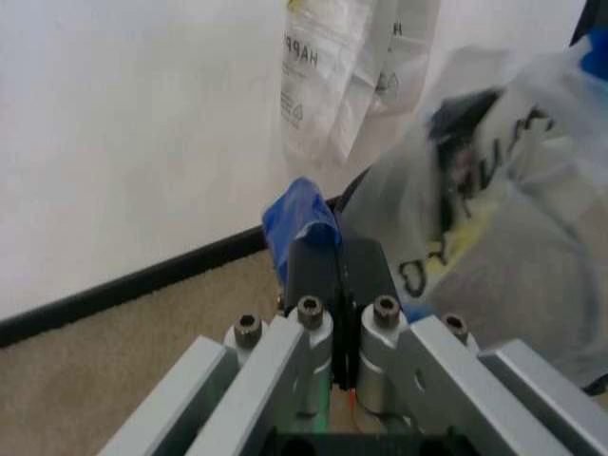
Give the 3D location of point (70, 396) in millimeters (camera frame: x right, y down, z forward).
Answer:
(-408, 220, 542)

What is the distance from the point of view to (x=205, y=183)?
55.9 centimetres

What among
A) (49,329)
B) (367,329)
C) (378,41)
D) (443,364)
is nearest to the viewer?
(443,364)

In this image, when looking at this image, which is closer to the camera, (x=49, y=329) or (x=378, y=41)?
(x=378, y=41)

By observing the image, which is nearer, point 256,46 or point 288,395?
point 288,395

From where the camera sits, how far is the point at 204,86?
47.4 cm

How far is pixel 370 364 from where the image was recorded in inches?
3.45

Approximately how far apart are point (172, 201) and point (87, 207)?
0.132m

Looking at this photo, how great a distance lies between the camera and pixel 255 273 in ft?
2.124

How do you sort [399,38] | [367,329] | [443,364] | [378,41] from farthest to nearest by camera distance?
[399,38] > [378,41] > [367,329] > [443,364]

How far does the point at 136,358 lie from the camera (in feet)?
1.868

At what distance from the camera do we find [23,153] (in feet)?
1.452

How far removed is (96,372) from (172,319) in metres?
0.144

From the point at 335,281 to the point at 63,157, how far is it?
52.4 centimetres

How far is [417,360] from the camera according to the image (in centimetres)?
7.3

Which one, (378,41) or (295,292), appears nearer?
(295,292)

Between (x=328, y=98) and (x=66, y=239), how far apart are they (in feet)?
1.574

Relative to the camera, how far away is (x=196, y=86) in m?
0.470

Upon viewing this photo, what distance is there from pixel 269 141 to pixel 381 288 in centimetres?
48.3

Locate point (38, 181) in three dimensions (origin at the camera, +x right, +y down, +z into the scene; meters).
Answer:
(-0.401, -0.055, 0.467)

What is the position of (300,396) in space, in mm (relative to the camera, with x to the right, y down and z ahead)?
(0, 33, 82)

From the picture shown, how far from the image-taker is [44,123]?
1.415 feet

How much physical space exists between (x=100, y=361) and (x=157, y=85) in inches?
15.69
